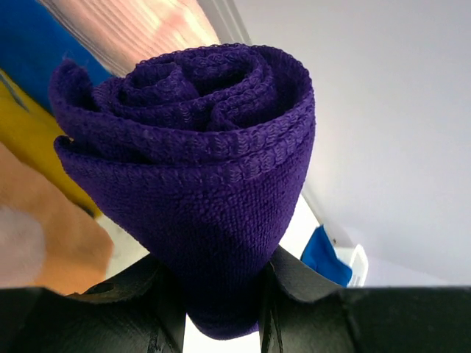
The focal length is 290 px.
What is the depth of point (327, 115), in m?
0.37
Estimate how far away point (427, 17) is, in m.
0.21
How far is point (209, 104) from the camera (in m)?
0.07
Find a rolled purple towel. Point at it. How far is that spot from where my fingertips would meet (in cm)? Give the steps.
Where the fingertips would meet: pixel (224, 226), depth ≈ 14.8 cm
Rolled purple towel: pixel (199, 170), depth ≈ 5.7 cm
Forward = object depth − fingertip depth = 5.7 − 14.8 = -9.1 cm
Right of the fingertips ≈ 0.0 cm
Down from the fingertips ≈ -2.6 cm
Distance = √(forward² + right² + down²) = √((-9.1)² + 0.0² + (-2.6)²) = 9.5 cm
